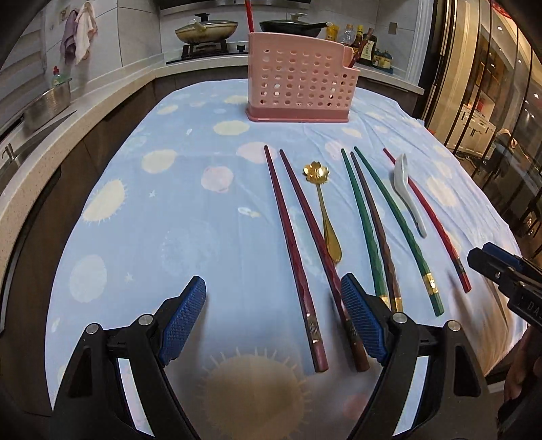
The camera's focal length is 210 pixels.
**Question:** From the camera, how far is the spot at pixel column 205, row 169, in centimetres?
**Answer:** 21.4

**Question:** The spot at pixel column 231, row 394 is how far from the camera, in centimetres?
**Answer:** 8.8

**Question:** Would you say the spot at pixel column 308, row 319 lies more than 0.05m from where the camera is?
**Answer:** Yep

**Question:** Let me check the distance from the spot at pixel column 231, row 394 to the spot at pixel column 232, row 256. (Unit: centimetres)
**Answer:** 9.8

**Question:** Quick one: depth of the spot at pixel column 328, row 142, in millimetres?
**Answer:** 270

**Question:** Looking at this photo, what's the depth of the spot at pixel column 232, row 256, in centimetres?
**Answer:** 15.0

